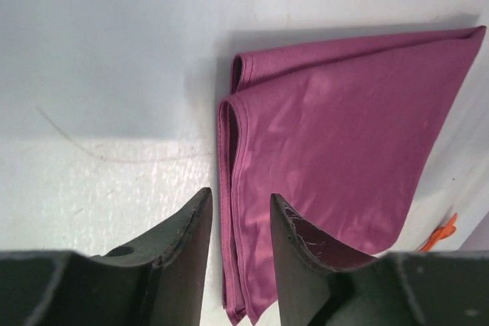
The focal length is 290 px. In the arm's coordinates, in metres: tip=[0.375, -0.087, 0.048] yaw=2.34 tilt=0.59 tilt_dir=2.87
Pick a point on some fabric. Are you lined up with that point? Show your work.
Fabric: at (332, 112)
Spot straight below the gripper: (208, 161)
Offset right in the image ≈ 0.091 m
Offset up in the image ≈ 0.015 m
Image right, in the arm's axes = (cos(yaw), sin(yaw)) = (cos(2.34), sin(2.34)) = (-0.696, 0.718)
Image up, in the arm's axes = (-sin(yaw), cos(yaw)) = (-0.718, -0.696)
Move = offset right · image right + offset up · image up = 0.091 · (-0.696, 0.718) + 0.015 · (-0.718, -0.696) = (-0.074, 0.055) m
New position = tip + move = (0.375, -0.087) + (-0.074, 0.055) = (0.301, -0.032) m
Distance to move = √((-0.074)² + 0.055²) = 0.092 m
Lined up (within 0.02 m)? 0.092 ≥ 0.02, so no
